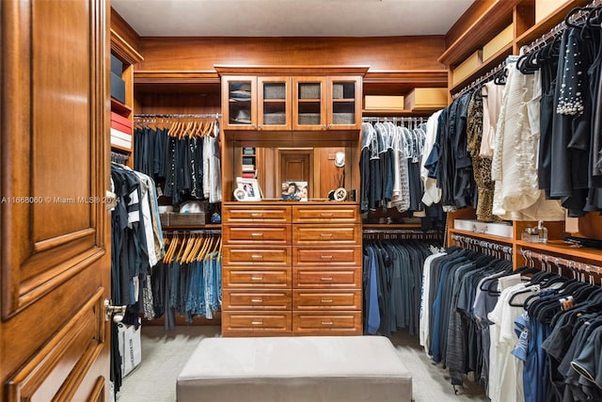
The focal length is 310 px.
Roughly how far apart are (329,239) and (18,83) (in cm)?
242

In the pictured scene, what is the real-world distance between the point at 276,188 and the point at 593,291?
7.88 ft

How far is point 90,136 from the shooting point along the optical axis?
30.2 inches

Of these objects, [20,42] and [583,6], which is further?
[583,6]

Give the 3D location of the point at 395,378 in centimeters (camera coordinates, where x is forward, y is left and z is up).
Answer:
(167, -51, -96)

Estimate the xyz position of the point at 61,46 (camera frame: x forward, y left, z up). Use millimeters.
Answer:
(621, 480, 310)

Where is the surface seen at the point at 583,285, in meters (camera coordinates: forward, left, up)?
(1.38, -1.26, -0.38)

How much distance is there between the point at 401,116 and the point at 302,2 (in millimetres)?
1365

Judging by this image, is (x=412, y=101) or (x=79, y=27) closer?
(x=79, y=27)

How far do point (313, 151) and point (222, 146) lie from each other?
2.96 feet

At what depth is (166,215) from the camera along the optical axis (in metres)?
2.90

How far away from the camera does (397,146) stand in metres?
2.65

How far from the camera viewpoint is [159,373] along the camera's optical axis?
2.34 metres

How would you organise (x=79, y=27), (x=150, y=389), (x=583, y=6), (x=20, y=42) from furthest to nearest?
(x=150, y=389)
(x=583, y=6)
(x=79, y=27)
(x=20, y=42)

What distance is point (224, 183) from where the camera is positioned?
2770 millimetres

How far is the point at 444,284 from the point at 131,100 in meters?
2.71

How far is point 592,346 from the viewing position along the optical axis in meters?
1.07

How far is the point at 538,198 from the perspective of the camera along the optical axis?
1.50 m

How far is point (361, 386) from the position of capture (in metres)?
1.66

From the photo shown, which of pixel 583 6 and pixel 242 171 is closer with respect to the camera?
pixel 583 6

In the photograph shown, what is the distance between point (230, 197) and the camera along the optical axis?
9.99 ft

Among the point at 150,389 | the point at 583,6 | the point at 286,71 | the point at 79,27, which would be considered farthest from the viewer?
the point at 286,71

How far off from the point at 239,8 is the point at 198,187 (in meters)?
1.60
